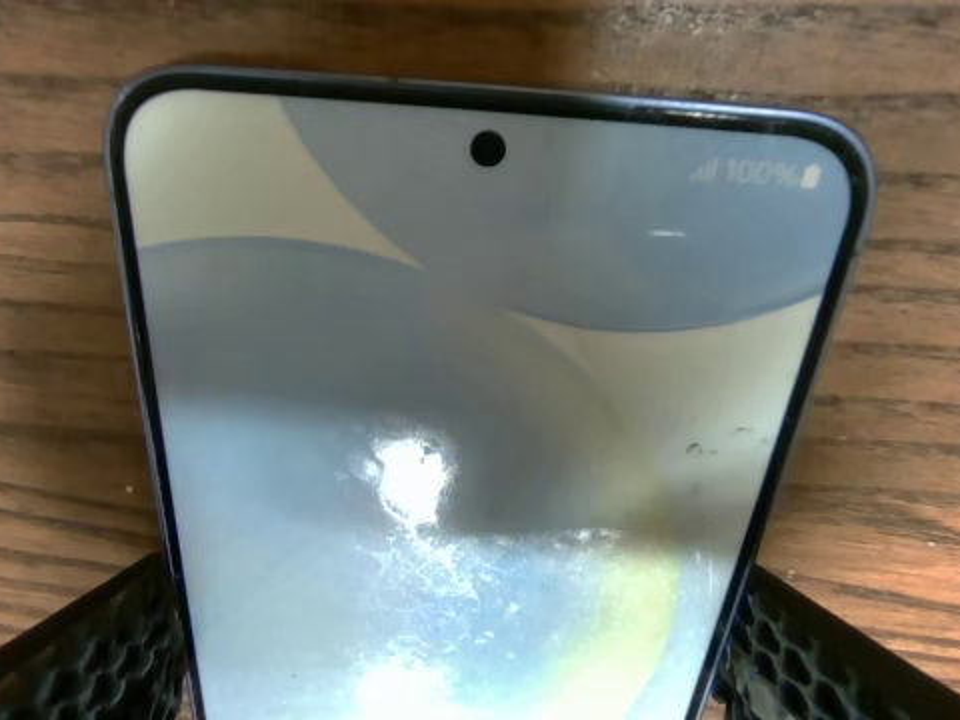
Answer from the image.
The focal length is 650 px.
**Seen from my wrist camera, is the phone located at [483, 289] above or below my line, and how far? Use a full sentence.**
The gripper's vertical error to the phone, expressed in its own frame, is 1.9 inches up.

